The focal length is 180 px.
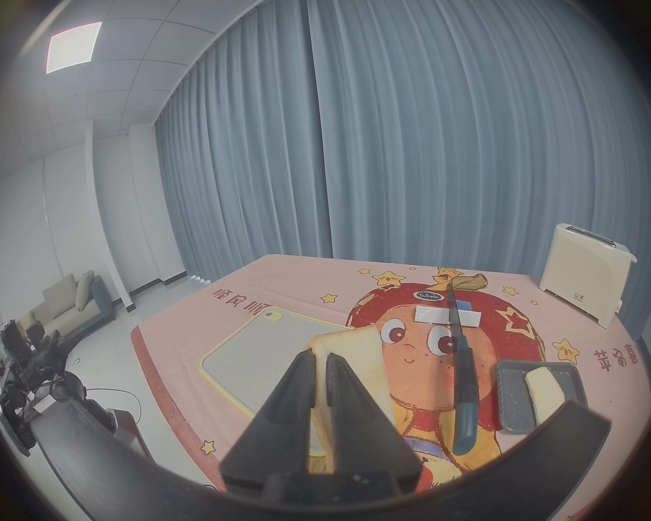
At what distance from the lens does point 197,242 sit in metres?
2.16

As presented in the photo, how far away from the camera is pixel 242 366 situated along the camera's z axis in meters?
0.24

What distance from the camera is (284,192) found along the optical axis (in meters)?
1.22

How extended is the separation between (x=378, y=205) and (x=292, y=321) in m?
0.85

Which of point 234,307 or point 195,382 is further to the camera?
point 234,307

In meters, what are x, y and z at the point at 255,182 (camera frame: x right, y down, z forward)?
(-0.546, -0.610, 1.300)

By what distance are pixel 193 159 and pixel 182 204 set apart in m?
0.77

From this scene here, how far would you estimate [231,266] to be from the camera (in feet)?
6.19

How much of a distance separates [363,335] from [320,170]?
1.08 metres

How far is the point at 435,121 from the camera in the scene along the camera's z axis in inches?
25.50

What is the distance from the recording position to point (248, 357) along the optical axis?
0.833 ft

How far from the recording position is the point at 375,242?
3.432ft

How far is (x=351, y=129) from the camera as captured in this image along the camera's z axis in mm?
860

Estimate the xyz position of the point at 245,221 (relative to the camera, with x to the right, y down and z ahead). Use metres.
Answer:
(-0.707, -0.343, 1.505)

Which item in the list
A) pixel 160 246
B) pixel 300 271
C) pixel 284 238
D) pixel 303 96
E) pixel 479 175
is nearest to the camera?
pixel 300 271

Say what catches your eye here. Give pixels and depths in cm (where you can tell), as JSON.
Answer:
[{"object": "knife", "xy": [464, 370], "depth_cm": 13.4}, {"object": "cutting board", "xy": [257, 356], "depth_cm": 25.7}, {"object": "grey tray", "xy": [508, 412]}]

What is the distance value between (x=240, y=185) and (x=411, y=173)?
130.1 centimetres

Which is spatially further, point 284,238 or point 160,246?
point 160,246
